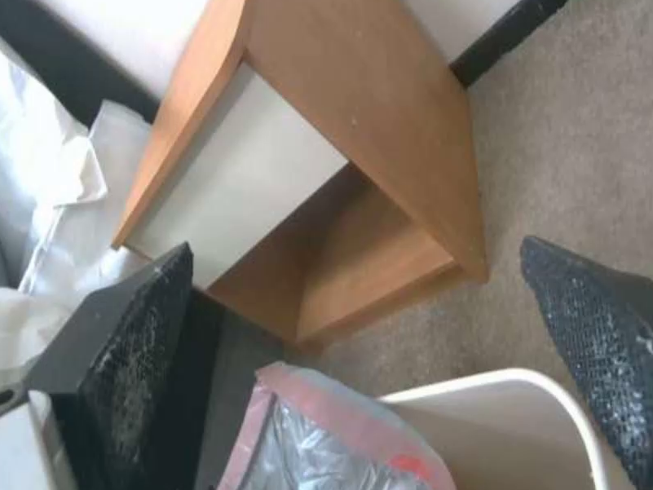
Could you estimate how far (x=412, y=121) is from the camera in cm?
58.3

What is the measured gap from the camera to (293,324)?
0.846m

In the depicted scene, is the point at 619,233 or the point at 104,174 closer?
the point at 619,233

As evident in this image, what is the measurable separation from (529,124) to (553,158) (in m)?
0.073

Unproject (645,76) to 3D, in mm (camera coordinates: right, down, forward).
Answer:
(435, -173, 535)

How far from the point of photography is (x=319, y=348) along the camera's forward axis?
855 mm

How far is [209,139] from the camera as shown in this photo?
457 millimetres

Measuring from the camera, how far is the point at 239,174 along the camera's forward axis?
0.492m

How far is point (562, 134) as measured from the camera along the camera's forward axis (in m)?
0.601

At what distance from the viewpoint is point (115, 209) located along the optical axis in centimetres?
71.0

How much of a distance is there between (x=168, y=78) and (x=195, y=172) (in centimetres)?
39.9

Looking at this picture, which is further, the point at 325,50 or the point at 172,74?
the point at 172,74

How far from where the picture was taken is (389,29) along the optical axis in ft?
2.016

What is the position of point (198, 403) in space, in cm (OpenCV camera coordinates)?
(-24.7, 22.8, 75.2)

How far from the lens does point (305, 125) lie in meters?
0.435

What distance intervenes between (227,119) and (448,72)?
47.6 cm

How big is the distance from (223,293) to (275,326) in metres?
0.128

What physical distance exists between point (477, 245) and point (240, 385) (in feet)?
1.669

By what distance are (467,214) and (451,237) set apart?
0.249 ft

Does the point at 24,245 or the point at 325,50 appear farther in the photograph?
the point at 24,245

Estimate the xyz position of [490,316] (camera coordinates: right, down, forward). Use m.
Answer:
(0.249, 0.082, 0.601)
